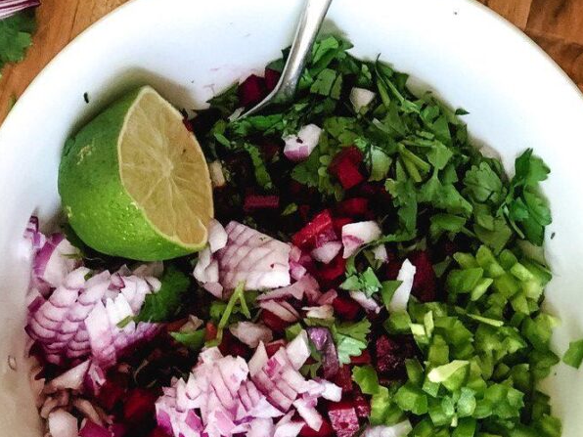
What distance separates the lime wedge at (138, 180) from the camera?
~17.9 inches.
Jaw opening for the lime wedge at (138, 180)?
~1.8 inches.
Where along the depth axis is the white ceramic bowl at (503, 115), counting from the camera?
~18.6 inches.
